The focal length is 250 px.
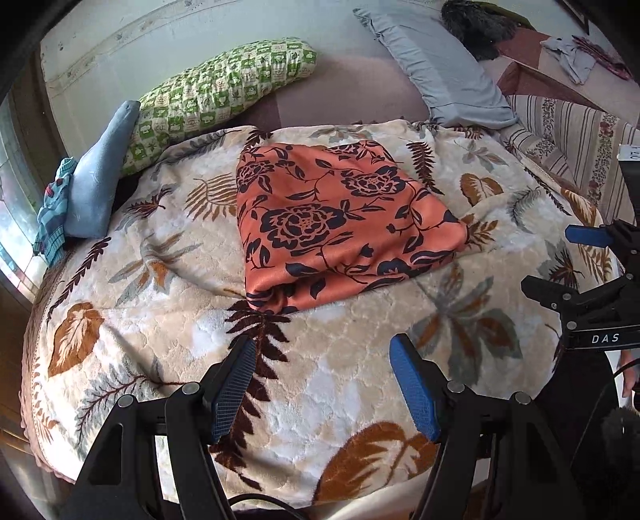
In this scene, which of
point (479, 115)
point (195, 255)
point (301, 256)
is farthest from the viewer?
point (479, 115)

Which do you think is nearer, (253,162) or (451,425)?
(451,425)

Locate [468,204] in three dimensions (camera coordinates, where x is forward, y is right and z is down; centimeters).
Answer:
(31.9, 22.1, -10.3)

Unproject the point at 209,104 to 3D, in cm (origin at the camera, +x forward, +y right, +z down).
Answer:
(39.6, -23.7, -35.4)

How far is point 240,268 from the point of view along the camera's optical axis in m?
0.314

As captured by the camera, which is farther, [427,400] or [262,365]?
[262,365]

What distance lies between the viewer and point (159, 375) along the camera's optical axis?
0.229m

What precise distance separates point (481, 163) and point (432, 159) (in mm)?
132

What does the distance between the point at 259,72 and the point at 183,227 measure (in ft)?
1.205

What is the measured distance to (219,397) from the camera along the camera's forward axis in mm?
70

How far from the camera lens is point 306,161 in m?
0.343

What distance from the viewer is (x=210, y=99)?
38.8cm

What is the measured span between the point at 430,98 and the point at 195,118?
53.2 centimetres

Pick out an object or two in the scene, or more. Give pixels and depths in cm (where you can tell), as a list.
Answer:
- leaf-patterned blanket [159, 320]: 26.6 cm
- blue cushion [100, 180]
- green checked pillow [224, 83]: 37.4 cm

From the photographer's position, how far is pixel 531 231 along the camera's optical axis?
0.279m

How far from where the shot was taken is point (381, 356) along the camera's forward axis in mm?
241

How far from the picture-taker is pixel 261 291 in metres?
0.235

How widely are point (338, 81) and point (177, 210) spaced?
1.552ft
